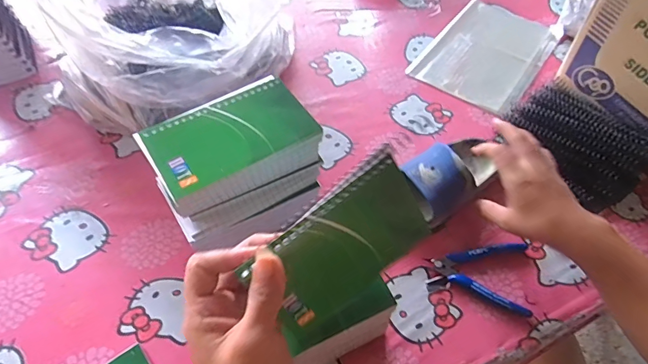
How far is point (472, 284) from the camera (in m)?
0.46
